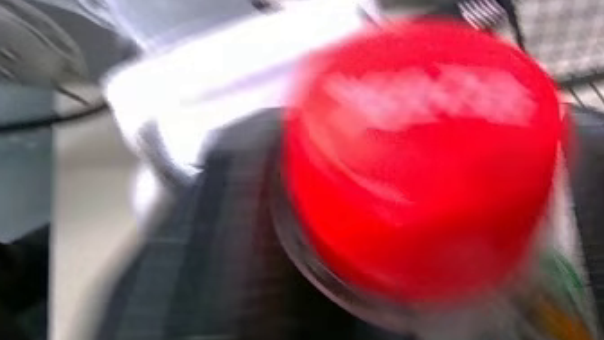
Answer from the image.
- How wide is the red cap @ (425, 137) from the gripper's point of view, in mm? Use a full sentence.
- The red cap @ (425, 137) is approximately 27 mm in width.
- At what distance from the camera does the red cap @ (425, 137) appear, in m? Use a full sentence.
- Looking through the camera, the red cap @ (425, 137) is about 0.069 m away.
